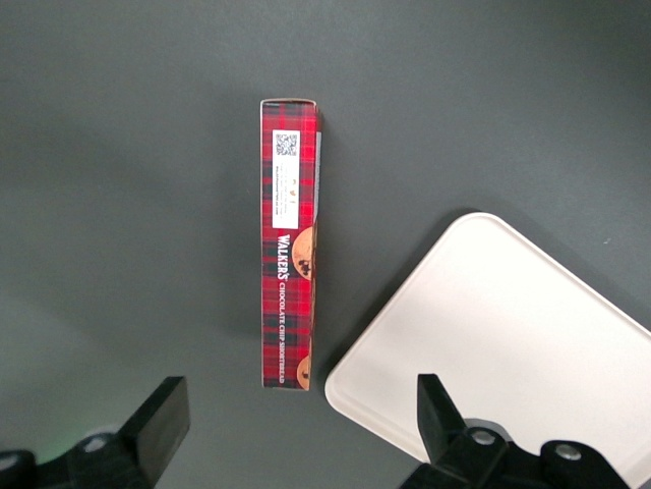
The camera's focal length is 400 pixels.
Operator: Left of the end effector or right of it, where's the white label?
Robot: left
Operator: Would moving the gripper 10cm in its pointing direction leave it still before the white label? Reply YES or NO.
Robot: YES.
Operator: What's the image-vertical offset of the white label from the gripper's line in the wrist camera (cm)? Number only. Positive means down.
Robot: -8.1
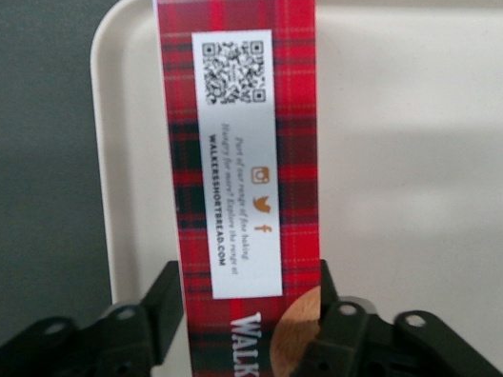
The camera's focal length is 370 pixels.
Operator: Left of the end effector or right of it, where's the pale tray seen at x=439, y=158?
Robot: right
Operator: Would moving the gripper 6cm in its pointing direction leave it still before the pale tray? Reply YES or NO.
Robot: NO.
Operator: What's the image-vertical offset of the pale tray from the gripper's line in the wrist camera (cm)? Number only. Use signs: + is down.
Robot: -4.6
